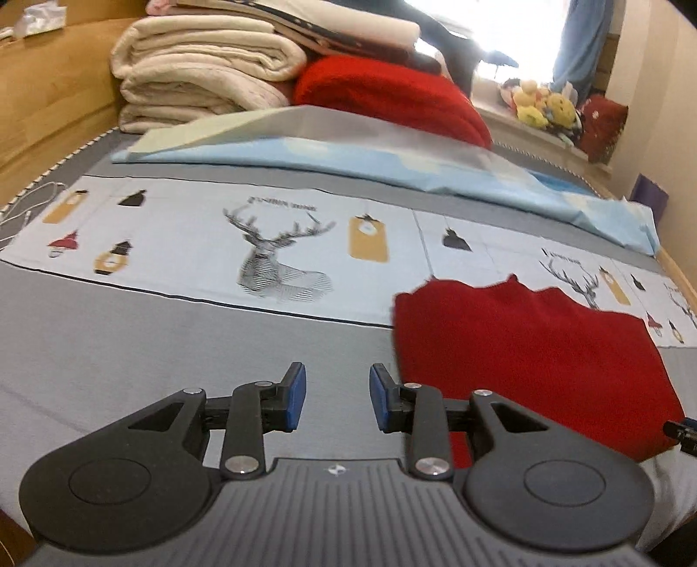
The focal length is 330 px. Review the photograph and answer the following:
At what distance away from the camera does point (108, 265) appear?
1.291 ft

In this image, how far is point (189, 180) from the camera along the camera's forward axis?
600mm

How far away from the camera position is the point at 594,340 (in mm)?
405

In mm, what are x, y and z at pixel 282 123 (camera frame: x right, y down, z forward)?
(-140, -413, 710)

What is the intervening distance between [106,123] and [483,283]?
3.811 ft

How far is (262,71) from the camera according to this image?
715 millimetres

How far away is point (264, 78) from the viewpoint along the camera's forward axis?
2.390ft

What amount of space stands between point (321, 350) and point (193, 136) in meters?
0.640

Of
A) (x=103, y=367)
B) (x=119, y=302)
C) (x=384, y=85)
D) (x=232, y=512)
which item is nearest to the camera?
(x=232, y=512)

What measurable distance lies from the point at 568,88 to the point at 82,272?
232.4 centimetres

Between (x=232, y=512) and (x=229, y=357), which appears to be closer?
(x=232, y=512)

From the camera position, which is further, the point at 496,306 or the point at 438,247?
the point at 438,247

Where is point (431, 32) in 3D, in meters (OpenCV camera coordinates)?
(0.288, -0.822, 0.753)

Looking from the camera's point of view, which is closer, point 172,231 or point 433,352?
point 433,352

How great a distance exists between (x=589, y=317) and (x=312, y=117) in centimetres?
74.4

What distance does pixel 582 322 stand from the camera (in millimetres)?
426

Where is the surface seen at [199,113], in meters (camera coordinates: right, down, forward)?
(-0.391, -0.495, 0.741)

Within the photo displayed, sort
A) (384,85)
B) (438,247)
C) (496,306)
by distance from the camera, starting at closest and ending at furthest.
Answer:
1. (496,306)
2. (438,247)
3. (384,85)

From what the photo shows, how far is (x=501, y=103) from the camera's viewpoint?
5.447 feet

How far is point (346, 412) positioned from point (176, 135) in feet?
2.497

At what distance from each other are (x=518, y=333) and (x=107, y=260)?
1.995 feet

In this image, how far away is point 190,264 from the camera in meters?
0.424

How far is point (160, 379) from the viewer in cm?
29.5
